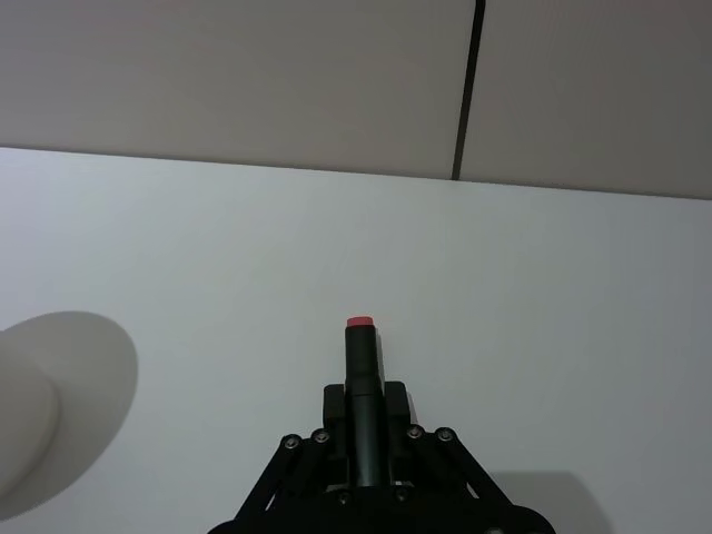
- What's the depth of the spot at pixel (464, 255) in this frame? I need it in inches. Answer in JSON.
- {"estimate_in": 9.2}
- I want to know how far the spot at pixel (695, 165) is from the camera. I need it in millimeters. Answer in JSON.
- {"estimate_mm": 240}
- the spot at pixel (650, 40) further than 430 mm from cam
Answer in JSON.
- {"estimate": false}
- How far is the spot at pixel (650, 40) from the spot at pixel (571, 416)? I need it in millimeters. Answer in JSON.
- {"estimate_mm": 171}
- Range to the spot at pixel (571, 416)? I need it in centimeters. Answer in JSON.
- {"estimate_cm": 18.7}
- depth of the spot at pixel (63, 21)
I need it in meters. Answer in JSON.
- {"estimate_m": 0.241}
